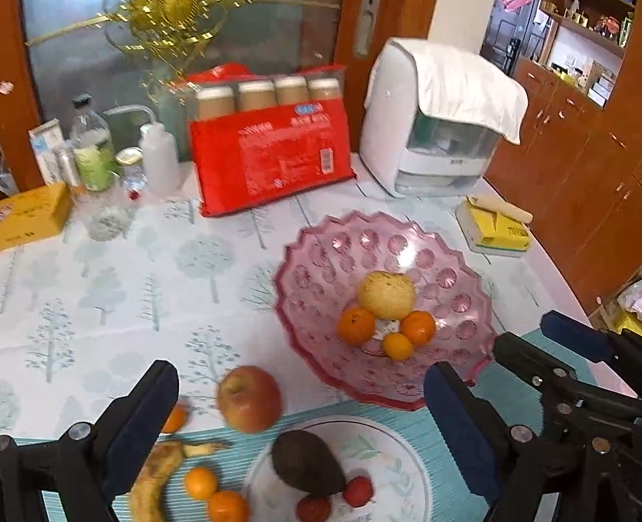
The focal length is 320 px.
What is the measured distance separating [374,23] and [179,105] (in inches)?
16.48

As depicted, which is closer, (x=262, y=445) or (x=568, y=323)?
(x=568, y=323)

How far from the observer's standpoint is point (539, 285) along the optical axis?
1.713 ft

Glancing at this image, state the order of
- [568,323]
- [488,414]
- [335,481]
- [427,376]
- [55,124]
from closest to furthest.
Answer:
[488,414] → [427,376] → [568,323] → [335,481] → [55,124]

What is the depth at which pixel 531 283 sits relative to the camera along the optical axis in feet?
1.716

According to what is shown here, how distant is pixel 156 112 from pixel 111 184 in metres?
0.175

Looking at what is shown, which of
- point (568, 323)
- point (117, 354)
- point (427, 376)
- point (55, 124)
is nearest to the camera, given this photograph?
point (427, 376)

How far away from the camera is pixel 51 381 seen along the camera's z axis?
0.894 feet

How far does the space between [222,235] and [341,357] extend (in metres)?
0.260

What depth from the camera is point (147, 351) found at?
1.094 ft

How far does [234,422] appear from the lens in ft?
0.880

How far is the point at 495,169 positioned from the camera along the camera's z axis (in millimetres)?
2035

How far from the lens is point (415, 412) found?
1.113 feet

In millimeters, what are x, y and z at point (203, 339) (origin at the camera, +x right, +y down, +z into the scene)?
(-141, 93, 360)

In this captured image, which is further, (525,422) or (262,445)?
(525,422)

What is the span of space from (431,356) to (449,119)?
1.175 ft

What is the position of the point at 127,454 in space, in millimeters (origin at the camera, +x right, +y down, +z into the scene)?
(-52, 53, 65)

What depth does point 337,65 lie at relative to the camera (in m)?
0.519

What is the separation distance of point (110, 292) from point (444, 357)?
0.447 meters

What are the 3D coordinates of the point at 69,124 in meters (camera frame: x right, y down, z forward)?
(-0.492, -0.284, 0.454)

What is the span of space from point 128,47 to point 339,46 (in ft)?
1.305

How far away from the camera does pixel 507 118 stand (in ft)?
1.625

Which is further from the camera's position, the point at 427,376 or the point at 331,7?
the point at 331,7
